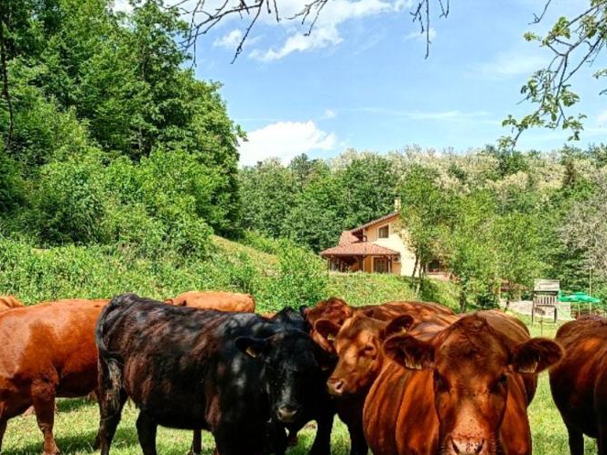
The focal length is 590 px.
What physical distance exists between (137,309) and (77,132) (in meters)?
25.4

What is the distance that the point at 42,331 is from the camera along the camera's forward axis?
299 inches

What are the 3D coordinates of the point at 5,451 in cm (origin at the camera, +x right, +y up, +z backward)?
(-397, -299, -738)

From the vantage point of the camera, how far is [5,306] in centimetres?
1051

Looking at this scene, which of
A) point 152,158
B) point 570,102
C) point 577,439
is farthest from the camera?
point 152,158

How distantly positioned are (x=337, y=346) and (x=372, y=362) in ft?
1.26

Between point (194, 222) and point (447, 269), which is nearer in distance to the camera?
point (194, 222)

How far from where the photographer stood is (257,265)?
1136 inches

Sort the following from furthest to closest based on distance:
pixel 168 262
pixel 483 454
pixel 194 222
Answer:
pixel 194 222
pixel 168 262
pixel 483 454

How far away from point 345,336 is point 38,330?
440cm

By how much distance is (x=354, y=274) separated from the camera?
33.9 m

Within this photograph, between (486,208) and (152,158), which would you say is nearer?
(152,158)

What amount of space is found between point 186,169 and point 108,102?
7.03 metres

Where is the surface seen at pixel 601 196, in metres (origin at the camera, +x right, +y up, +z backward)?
(26.13, 2.50, -52.94)

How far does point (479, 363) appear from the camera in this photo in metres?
3.19

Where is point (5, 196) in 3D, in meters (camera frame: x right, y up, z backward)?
(-11.05, 1.10, -21.52)

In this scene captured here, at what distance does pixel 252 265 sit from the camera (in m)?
23.3

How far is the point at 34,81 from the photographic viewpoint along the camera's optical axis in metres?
33.5

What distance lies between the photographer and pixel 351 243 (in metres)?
66.5

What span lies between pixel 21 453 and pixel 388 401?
548cm

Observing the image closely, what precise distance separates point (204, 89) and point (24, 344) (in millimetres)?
43152

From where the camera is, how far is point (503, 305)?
2080 inches

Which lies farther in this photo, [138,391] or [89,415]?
[89,415]
